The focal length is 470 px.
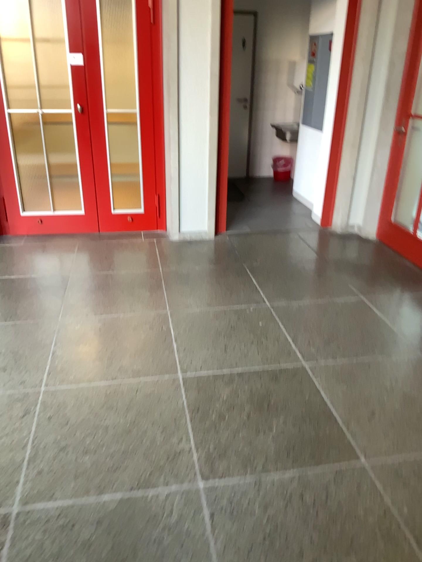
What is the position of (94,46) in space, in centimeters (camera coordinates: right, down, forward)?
(-93, -185, 373)

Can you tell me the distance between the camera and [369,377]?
96.3 inches

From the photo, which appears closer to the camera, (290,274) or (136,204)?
(290,274)

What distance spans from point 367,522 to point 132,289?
2131 mm

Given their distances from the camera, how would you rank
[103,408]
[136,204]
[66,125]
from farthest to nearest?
[136,204], [66,125], [103,408]

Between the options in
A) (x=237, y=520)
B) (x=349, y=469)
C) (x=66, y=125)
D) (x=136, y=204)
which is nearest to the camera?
(x=237, y=520)

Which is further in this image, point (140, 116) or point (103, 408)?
point (140, 116)

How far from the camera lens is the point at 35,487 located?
178 centimetres

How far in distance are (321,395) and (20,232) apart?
3163 millimetres

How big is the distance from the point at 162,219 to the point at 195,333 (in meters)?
1.88

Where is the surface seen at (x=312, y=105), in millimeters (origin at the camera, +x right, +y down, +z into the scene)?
(1014, -1762, 4750)

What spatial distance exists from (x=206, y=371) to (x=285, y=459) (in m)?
0.68

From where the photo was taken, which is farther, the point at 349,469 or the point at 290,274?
the point at 290,274

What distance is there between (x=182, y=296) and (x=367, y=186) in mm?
2135

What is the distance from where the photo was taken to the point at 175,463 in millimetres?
1892

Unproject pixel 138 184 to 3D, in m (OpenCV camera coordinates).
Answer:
(-0.70, -0.90, 4.46)

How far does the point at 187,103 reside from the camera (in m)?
3.84

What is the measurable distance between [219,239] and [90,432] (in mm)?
2571

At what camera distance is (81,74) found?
381 cm

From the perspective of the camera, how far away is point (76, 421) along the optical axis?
6.90 ft

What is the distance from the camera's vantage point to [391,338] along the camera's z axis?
2.80 meters

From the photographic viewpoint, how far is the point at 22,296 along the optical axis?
317 centimetres

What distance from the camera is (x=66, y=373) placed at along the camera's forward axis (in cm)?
242
